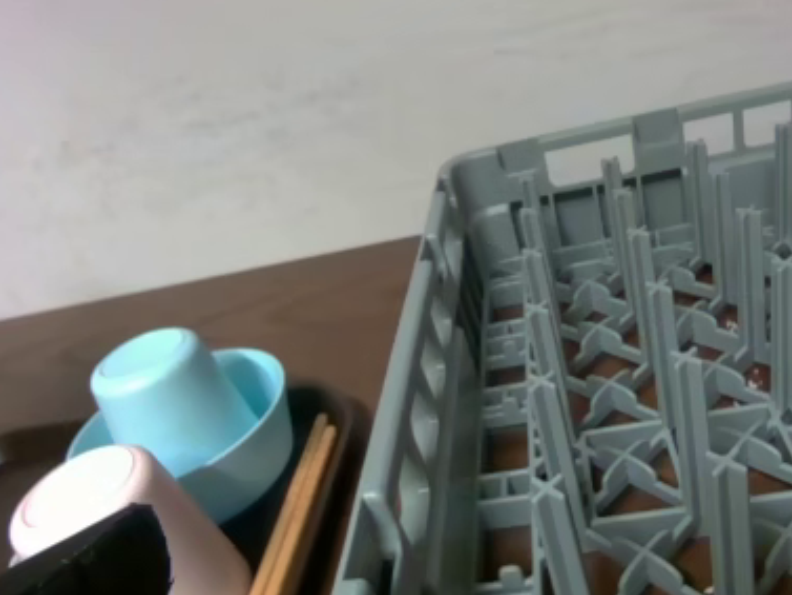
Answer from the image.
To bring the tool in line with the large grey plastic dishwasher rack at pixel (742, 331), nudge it right.
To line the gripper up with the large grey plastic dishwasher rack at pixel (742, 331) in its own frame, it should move 140mm right and 94mm down.
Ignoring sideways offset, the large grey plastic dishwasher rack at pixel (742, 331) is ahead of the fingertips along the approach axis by 270mm.
